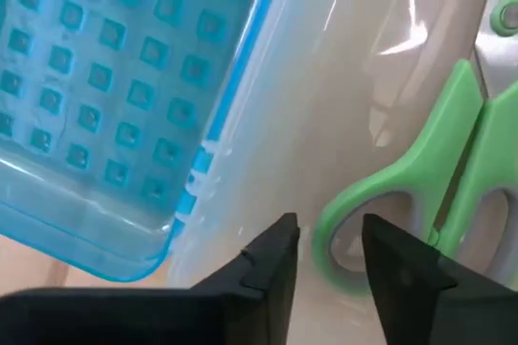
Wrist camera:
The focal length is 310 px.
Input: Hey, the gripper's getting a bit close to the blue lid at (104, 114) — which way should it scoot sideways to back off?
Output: right
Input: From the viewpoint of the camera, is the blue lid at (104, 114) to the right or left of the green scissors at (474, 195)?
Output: left
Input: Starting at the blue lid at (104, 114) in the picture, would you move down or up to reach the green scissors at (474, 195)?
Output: down
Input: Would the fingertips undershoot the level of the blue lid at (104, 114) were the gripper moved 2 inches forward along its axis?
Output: no
